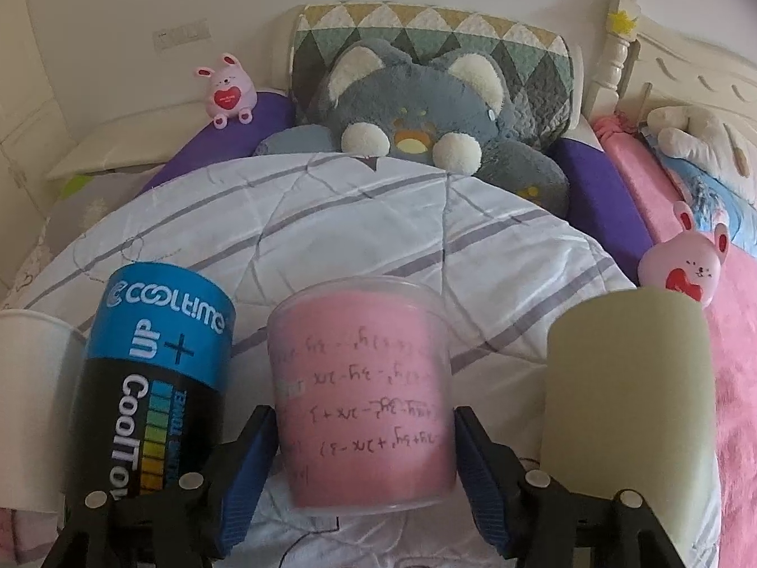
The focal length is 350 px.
I'm curious how wide the pink cup near (357,350) is. Use mm. Just the number.
Answer: 54
How much distance separates the camera from the pink cup near (357,350), in mm? Just the number.
Answer: 95
Does the grey plush cat or the dark can near (148,403) sit farther from the camera?
Answer: grey plush cat
I'm wondering how far the dark can near (148,403) is from the pink cup near (357,350). Use mm. Just the number.
Answer: 67
